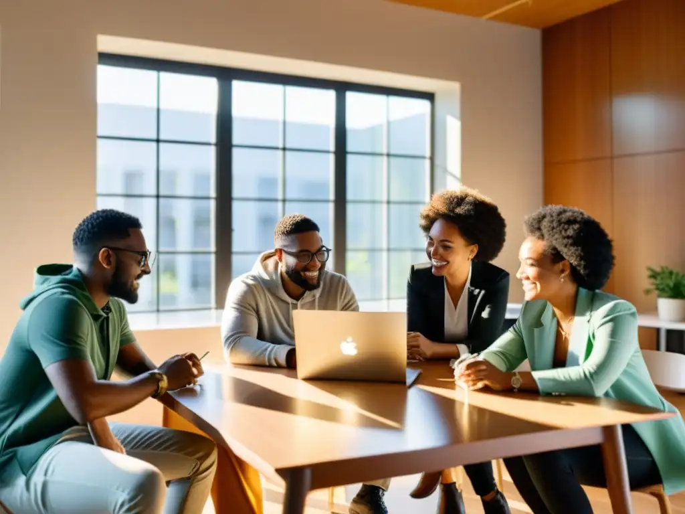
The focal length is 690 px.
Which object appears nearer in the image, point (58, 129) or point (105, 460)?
point (105, 460)

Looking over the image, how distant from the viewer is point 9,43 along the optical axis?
3.77 m

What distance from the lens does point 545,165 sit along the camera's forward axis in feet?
18.7

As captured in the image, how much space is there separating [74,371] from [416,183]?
4043mm

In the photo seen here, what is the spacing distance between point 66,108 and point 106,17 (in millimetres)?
593

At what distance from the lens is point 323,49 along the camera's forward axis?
473 centimetres

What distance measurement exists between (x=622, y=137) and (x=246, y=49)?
110 inches

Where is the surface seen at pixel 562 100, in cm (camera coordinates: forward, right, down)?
(551, 177, -126)

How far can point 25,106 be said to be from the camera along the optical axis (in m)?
3.83

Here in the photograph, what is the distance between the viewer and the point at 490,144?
544cm

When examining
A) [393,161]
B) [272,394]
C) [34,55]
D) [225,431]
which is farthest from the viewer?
[393,161]

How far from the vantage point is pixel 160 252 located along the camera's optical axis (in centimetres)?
449

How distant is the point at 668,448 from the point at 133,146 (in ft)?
11.6

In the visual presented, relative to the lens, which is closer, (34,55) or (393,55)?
(34,55)

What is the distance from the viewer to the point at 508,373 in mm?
2078

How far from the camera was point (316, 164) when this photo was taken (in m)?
5.02

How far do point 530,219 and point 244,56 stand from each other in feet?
9.47

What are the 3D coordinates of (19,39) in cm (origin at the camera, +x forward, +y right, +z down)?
(380, -179, -120)

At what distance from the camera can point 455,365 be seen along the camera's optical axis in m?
2.31

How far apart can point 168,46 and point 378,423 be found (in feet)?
10.9

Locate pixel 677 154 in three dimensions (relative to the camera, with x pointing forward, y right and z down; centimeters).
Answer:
(470, 229, -70)

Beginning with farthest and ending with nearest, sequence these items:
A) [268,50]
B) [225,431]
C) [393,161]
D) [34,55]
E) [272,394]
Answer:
[393,161] > [268,50] > [34,55] > [272,394] > [225,431]

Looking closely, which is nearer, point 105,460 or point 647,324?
point 105,460
